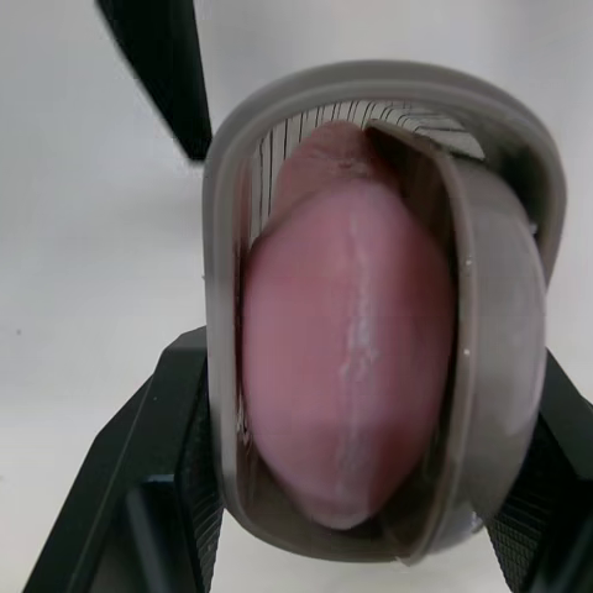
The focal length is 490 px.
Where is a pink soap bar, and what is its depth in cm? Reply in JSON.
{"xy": [349, 358], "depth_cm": 5.5}
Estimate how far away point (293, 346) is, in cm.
5.7
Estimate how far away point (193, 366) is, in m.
0.068
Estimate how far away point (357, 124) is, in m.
0.070
